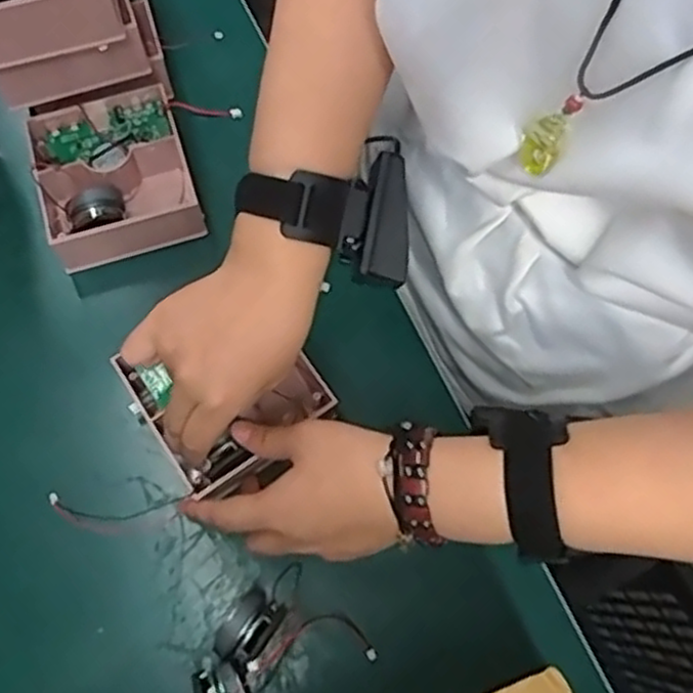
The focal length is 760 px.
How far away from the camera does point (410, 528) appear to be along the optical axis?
389 mm

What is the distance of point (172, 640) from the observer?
46.1cm

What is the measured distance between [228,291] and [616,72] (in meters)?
0.211

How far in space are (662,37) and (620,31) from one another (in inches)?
0.60

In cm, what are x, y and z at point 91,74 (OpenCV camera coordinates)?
(-17.5, -18.7, 49.1)

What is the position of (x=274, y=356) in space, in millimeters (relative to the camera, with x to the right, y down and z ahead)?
(-38, 4, 395)

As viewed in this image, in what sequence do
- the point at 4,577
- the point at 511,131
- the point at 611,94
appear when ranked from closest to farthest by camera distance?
the point at 611,94, the point at 511,131, the point at 4,577

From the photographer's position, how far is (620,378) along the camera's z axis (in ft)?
1.371

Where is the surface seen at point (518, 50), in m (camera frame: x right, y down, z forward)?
(0.062, -0.107, 0.271)

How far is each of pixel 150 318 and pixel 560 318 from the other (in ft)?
0.700

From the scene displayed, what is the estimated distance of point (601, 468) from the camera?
36.0 centimetres

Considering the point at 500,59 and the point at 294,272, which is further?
the point at 294,272

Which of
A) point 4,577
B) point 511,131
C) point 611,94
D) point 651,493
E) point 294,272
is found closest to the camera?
point 611,94

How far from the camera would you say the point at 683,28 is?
0.221m

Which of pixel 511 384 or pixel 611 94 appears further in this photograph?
pixel 511 384

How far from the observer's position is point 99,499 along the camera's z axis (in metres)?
0.478

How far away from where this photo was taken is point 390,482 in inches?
14.92

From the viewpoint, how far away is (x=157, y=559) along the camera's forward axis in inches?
18.54

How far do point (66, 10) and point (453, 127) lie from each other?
0.256 metres

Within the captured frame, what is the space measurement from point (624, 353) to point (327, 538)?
17.9 cm

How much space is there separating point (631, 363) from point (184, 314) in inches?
9.07

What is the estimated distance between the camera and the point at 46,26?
1.379 ft

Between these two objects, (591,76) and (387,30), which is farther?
(387,30)
